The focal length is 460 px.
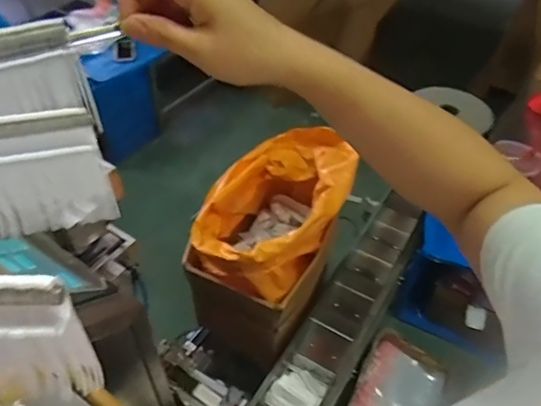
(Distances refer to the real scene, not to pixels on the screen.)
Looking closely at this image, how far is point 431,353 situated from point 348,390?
0.294 meters

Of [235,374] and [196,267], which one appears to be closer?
[196,267]

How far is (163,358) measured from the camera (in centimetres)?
106.7

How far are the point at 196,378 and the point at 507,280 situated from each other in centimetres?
91.2

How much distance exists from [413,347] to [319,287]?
34.7 cm

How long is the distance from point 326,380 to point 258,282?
34.9 cm

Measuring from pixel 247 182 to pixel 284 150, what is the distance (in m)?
0.134

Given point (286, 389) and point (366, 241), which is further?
point (366, 241)

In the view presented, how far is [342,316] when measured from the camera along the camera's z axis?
129.3 centimetres

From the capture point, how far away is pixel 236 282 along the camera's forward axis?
106.4 centimetres

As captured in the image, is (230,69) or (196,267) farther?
(196,267)

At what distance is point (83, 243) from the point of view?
0.879 metres

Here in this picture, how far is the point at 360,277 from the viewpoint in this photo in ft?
4.472

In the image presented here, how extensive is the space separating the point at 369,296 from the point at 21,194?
120.9 centimetres

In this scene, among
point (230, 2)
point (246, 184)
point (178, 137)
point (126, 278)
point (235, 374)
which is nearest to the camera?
point (230, 2)

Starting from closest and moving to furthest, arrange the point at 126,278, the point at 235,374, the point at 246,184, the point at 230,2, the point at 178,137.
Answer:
the point at 230,2 < the point at 126,278 < the point at 246,184 < the point at 235,374 < the point at 178,137

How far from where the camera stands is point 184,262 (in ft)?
3.664

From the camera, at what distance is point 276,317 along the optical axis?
1.087 m

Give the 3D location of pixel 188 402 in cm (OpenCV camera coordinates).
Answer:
(-18.3, 44.8, 103.7)

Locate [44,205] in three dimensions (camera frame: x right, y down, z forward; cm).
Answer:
(-13.2, 0.2, 27.4)

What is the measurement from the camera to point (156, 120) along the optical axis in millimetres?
2171

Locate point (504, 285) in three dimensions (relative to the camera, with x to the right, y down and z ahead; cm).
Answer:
(16.6, 5.8, 32.6)

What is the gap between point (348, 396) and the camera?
1.263 metres
